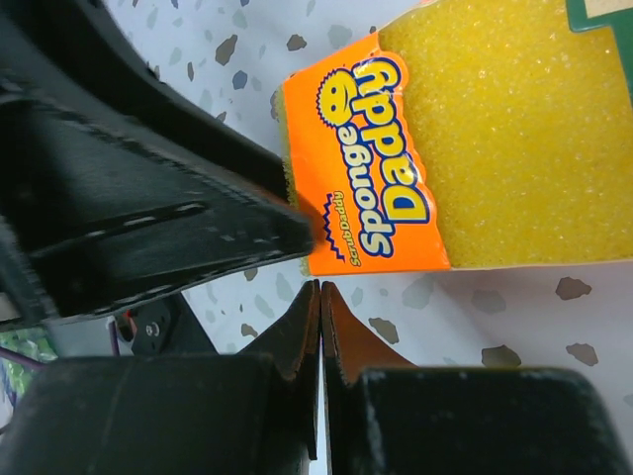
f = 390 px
depth to the point at (x=334, y=327)	9.6 cm
true distance the point at (x=117, y=192) to the point at (x=77, y=19)	6.7 cm
the point at (x=117, y=192) observed depth	11.1 cm
the point at (x=384, y=212) distance from lens	11.3 cm
the point at (x=599, y=205) or the point at (x=77, y=19) farther away	the point at (x=77, y=19)
